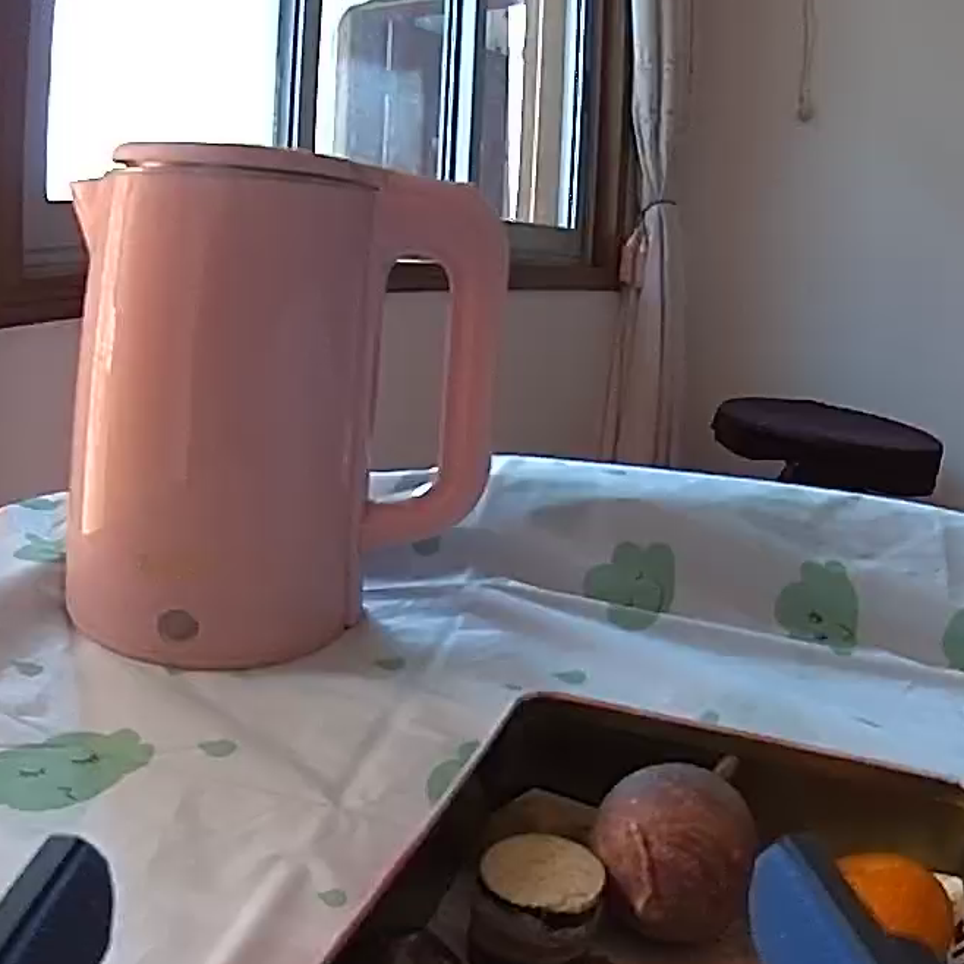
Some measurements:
**Is the pink kettle most distant from the right or left edge of the photo? Answer in JSON.**
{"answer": "right"}

**To widen the gap between the round brown fruit at x=674, y=851 and the pink kettle by nudging only the pink kettle, which side of the pink kettle do you touch, right or left, in the camera's view? Answer in JSON.**
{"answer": "right"}

**To fill a windowsill from end to end, which would you need a greater number of, the pink kettle or the round brown fruit at x=674, y=851? Answer in JSON.**
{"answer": "the round brown fruit"}

**Would the pink kettle slide through a gap that the round brown fruit at x=674, y=851 only barely fits through? Answer in JSON.**
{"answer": "no"}

**If a horizontal line sweeps down the photo from its top edge, which would it touch first, the pink kettle or the round brown fruit at x=674, y=851? Answer in JSON.**
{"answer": "the pink kettle"}

**Moving straight at a fixed speed, which of the round brown fruit at x=674, y=851 or the pink kettle would take the camera more seconds to touch? Answer in JSON.**
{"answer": "the pink kettle"}

